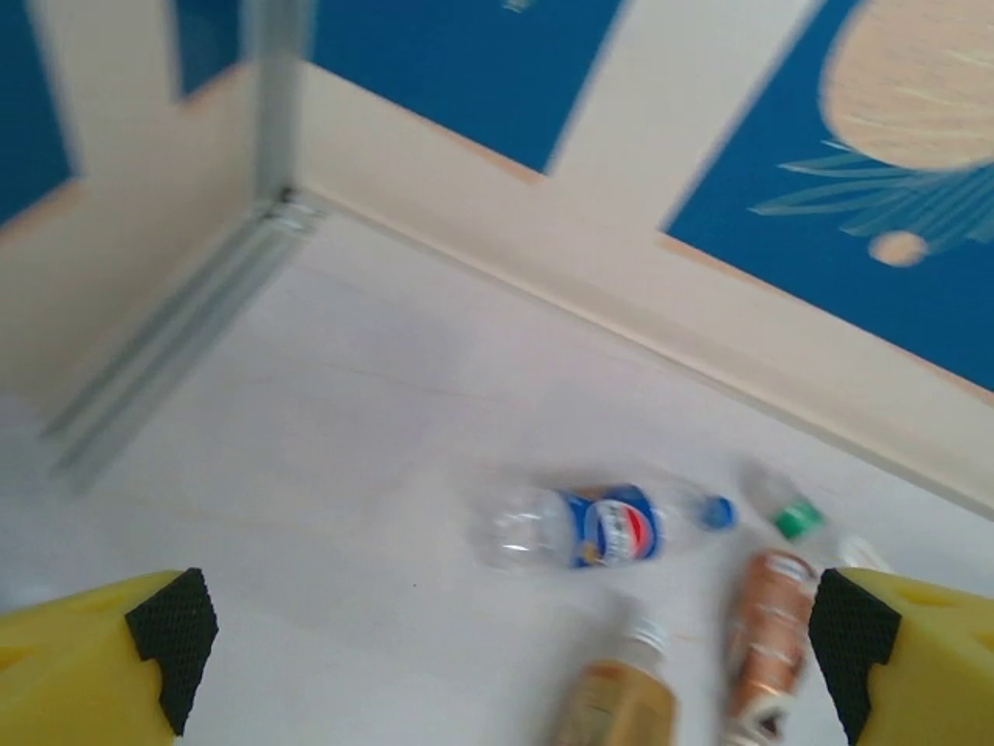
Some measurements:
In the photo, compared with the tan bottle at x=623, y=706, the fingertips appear higher.
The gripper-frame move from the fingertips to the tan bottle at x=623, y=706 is 7.6 centimeters to the right, 28.1 centimeters down and 18.3 centimeters forward.
